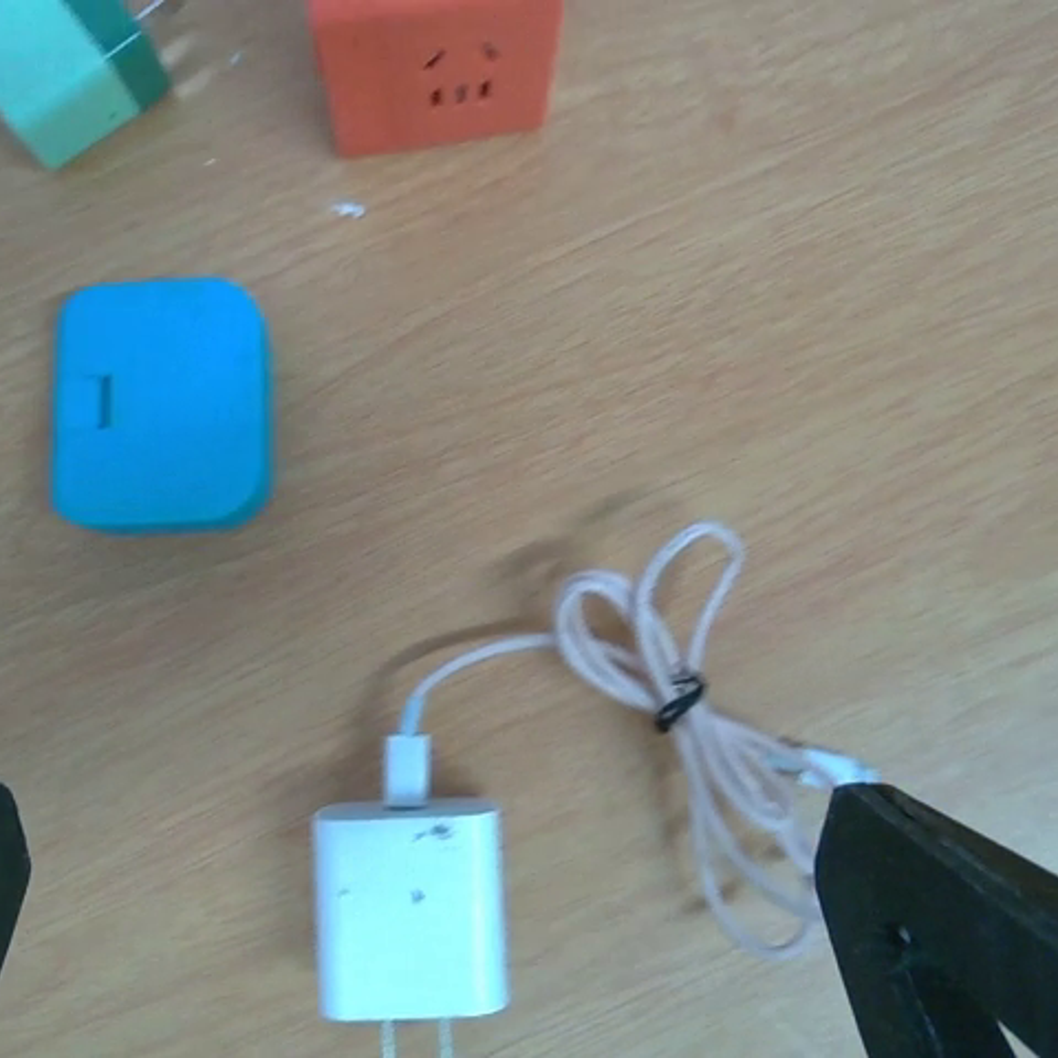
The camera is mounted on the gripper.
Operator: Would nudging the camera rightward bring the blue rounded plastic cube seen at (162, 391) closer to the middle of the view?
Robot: no
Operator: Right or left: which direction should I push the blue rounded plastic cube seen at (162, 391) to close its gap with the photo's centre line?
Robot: right
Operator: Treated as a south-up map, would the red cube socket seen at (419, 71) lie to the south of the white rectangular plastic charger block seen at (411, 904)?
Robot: yes
